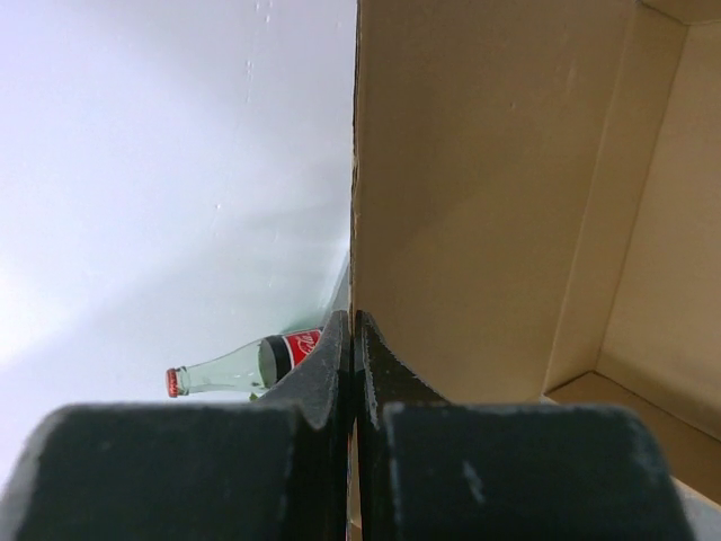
Operator: I want to know how far the spot at [400, 54] is from the camera. A rough figure will do. Say it as you would aloud.
Robot: Sixteen centimetres
Operator: Which lies at the greater depth: the spot at [254, 219] or the spot at [291, 268]?
Robot: The spot at [291, 268]
Operator: Looking at this photo, what's the depth of the spot at [472, 389]? A rough figure will do. Say it as you would aloud.
Robot: Twenty-five centimetres
Operator: What is the true 3D distance from the spot at [174, 222] to the spot at [291, 268]? A rough figure will do. Say it as you would aloud.
Robot: Nineteen centimetres
Operator: depth from camera for the spot at [542, 216]
A rough figure will do. Say it as you would aloud.
Robot: Twenty-four centimetres
Operator: Let me know the depth of the spot at [233, 121]. A rough figure will do. Say it as you would aloud.
Robot: Forty-nine centimetres
Operator: Check whether the distance from the camera to the spot at [174, 222] exceeds 100 centimetres. Yes or no?
Robot: No
